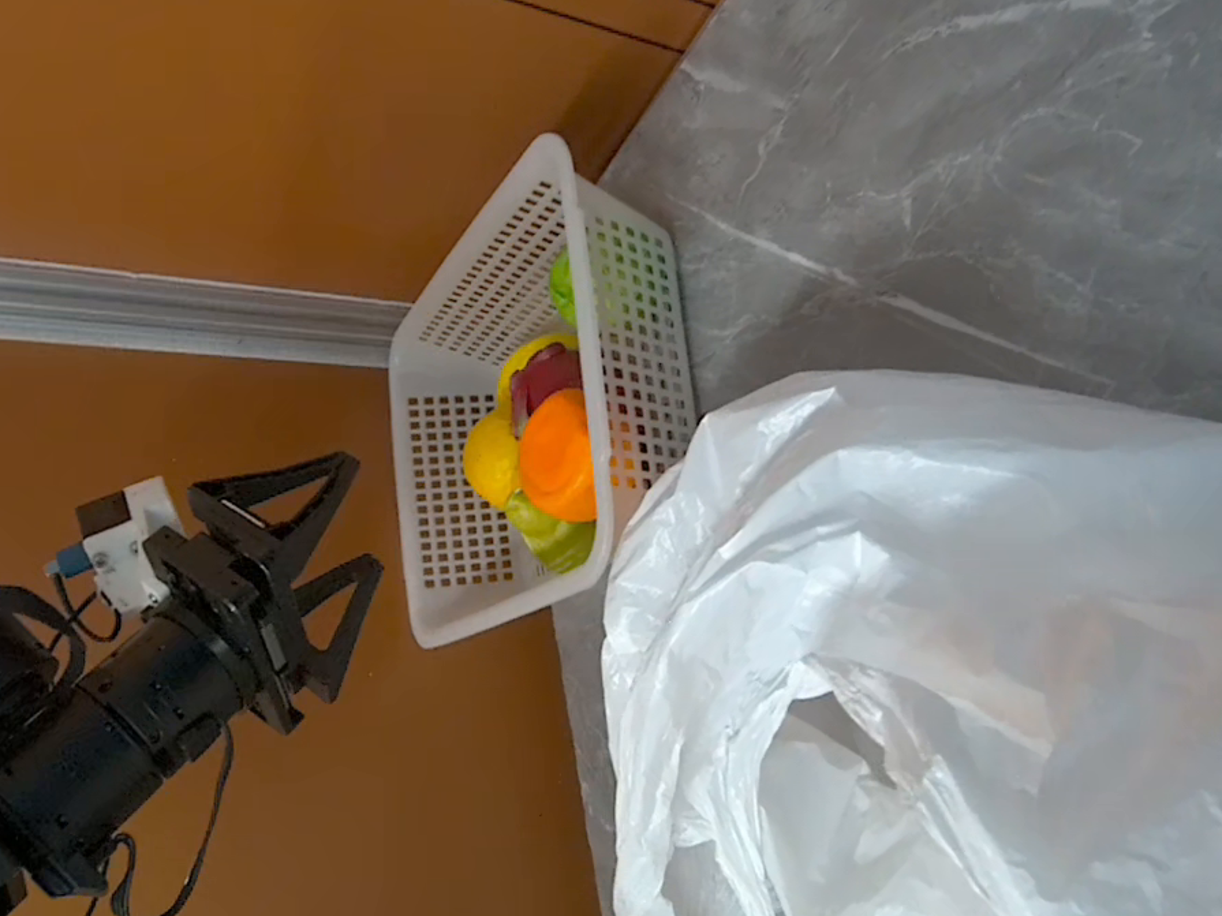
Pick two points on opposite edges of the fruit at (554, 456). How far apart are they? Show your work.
Actual size ≈ 6.9 cm
Opposite edges: (550, 397), (560, 518)
Apparent size = √((560 − 550)² + (518 − 397)²) = 121 px
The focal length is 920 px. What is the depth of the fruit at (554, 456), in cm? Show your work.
Distance from the camera = focal length × actual size / apparent size = 920 × 6.9 / 121 = 52.5 cm
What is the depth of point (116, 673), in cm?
39.3
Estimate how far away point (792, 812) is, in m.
0.387
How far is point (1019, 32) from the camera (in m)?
0.398
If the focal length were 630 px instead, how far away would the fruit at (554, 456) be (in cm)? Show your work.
Distance from the camera = focal length × actual size / apparent size = 630 × 6.9 / 121 = 35.9 cm
